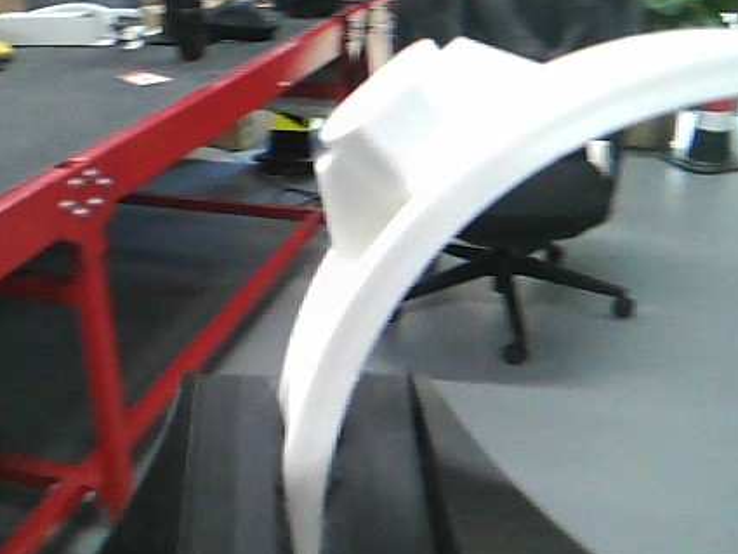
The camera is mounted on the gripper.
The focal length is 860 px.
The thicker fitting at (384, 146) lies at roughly 0.10 m from the camera.
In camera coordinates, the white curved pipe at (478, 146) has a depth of 0.10 m.
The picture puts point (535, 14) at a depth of 2.24 m.
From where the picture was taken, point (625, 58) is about 0.10 m away.
